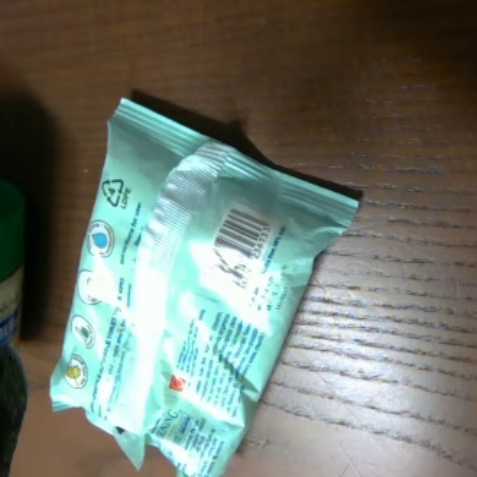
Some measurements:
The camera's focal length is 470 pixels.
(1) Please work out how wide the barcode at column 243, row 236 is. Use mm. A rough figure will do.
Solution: About 14 millimetres, judging by the image.
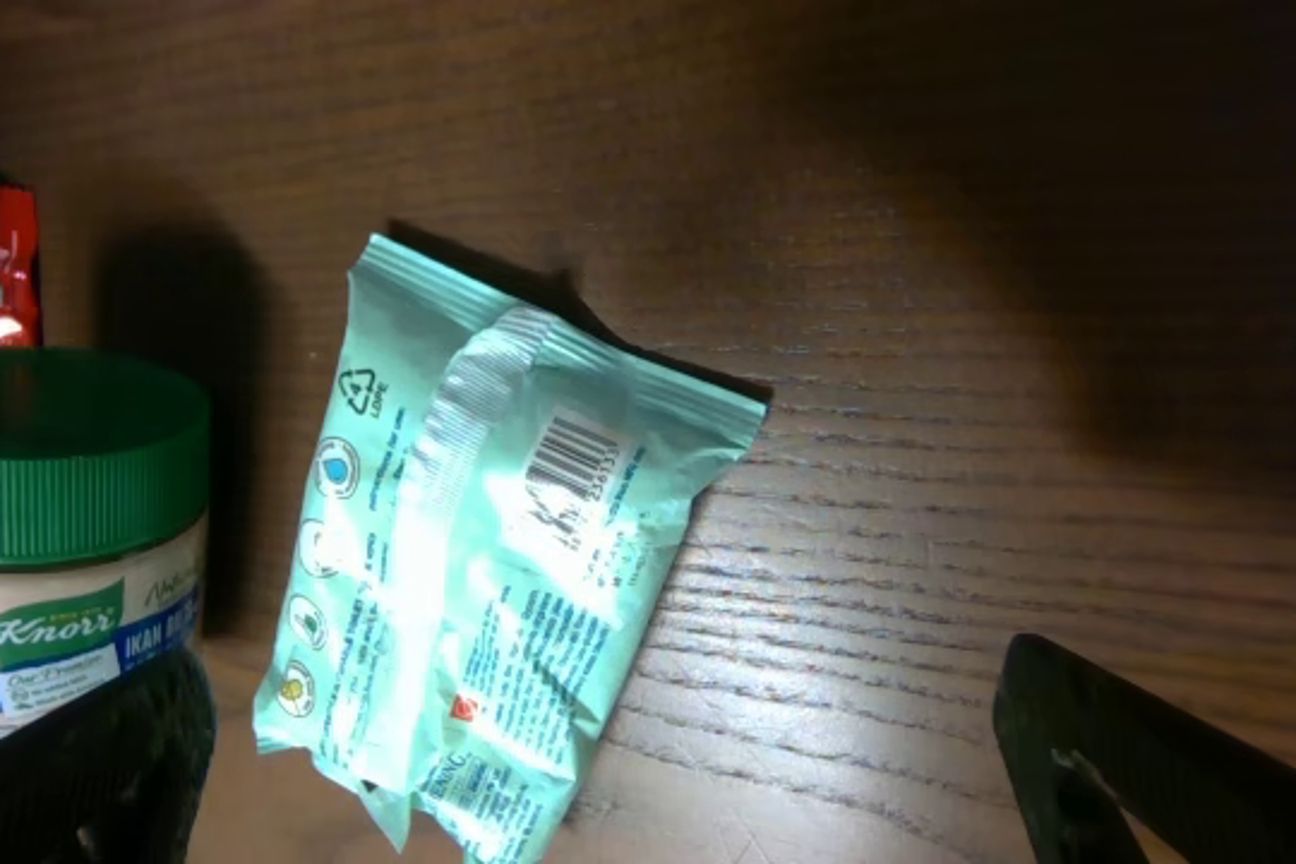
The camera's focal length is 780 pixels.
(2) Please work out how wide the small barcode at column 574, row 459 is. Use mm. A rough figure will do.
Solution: About 14 millimetres, judging by the image.
